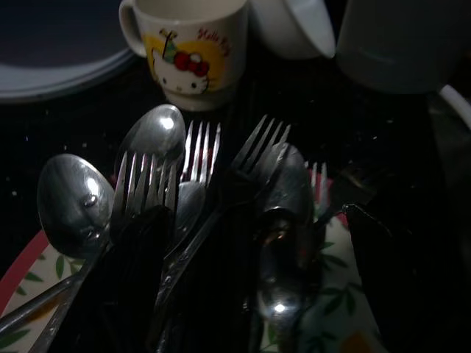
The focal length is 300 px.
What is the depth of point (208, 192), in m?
0.174
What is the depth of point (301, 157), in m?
0.186
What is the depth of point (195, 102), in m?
0.240
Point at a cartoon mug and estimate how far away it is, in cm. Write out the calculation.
Location: (193, 51)
Edge pixels: (146, 55), (245, 55)
Size in pixels = 245 − 146 = 99 px
Physical size ≈ 7.4 cm
Distance = focal length × physical size / size in pixels = 300 × 7.4 / 99 = 22.4 cm
